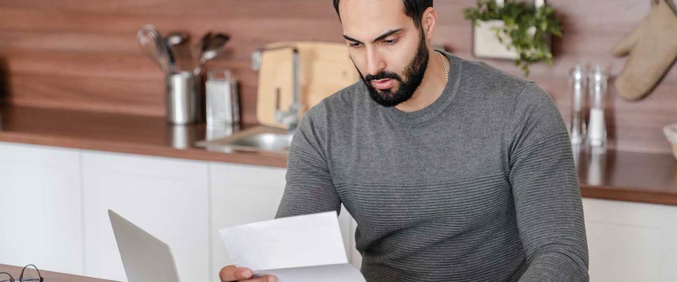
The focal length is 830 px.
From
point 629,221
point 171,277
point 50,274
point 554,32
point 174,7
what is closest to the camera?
point 171,277

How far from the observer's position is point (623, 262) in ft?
7.14

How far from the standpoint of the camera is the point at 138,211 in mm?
2743

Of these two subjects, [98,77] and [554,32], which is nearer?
[554,32]

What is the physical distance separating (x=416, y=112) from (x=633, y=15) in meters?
1.22

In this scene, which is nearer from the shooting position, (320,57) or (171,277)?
(171,277)

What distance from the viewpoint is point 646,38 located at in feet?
8.10

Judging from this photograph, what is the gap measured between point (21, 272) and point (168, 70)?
1.65 meters

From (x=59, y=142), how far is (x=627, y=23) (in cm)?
187

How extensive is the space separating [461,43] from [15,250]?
1.75 metres

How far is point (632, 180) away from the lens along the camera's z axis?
219 centimetres

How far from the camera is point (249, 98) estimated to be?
3.13 metres

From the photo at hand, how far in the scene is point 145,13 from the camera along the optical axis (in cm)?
324

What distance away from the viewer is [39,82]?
3.52 meters

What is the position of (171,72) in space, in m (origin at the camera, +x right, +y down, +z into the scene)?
(-0.63, -0.26, 3.11)

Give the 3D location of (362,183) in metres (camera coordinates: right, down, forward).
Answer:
(0.05, 0.08, 1.64)

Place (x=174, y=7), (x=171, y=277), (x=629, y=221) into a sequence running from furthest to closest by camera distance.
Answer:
(x=174, y=7), (x=629, y=221), (x=171, y=277)

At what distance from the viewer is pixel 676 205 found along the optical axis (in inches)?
81.4

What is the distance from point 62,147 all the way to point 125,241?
164cm

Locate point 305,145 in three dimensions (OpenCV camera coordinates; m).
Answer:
(-0.07, 0.01, 1.69)

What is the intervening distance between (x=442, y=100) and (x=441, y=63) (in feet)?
0.27

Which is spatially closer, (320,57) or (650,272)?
(650,272)

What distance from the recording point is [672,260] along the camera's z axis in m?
2.12
